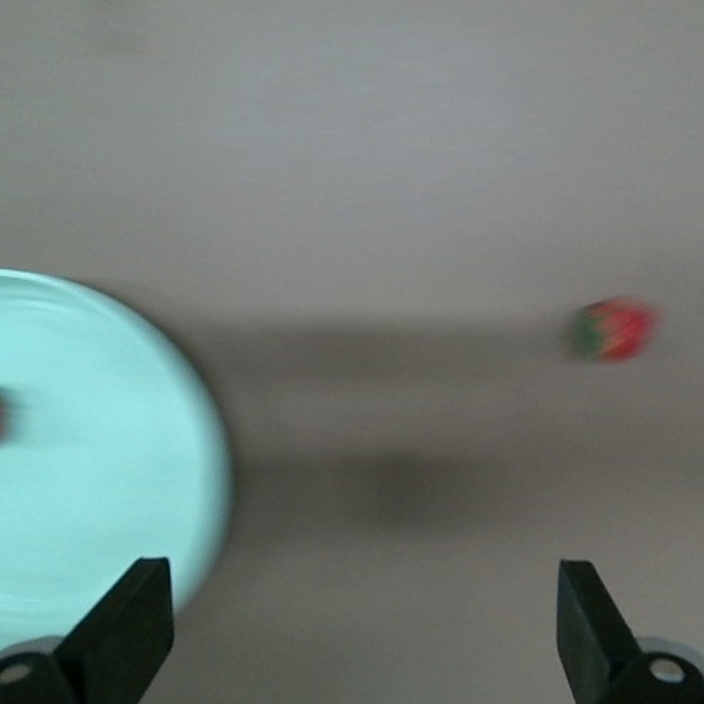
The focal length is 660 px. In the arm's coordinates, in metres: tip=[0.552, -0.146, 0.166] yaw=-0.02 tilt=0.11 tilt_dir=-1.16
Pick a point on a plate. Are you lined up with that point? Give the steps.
Plate: at (49, 504)
Spot straight below the gripper: (371, 384)
Offset right in the image ~ -0.166 m
Offset up in the image ~ -0.056 m
Image right, in the arm's axes = (cos(yaw), sin(yaw)) = (cos(-0.02), sin(-0.02)) = (1.000, -0.020)
Image up, in the arm's axes = (-sin(yaw), cos(yaw)) = (0.020, 1.000)
Move = offset right * image right + offset up * image up = -0.166 * (1.000, -0.020) + (-0.056) * (0.020, 1.000) = (-0.167, -0.053) m
Target = tip + move = (0.552, -0.146) + (-0.167, -0.053) = (0.385, -0.199) m
Distance to move = sqrt((-0.167)**2 + (-0.053)**2) = 0.175 m
Lined up (within 0.02 m)? 0.175 >= 0.02, so no
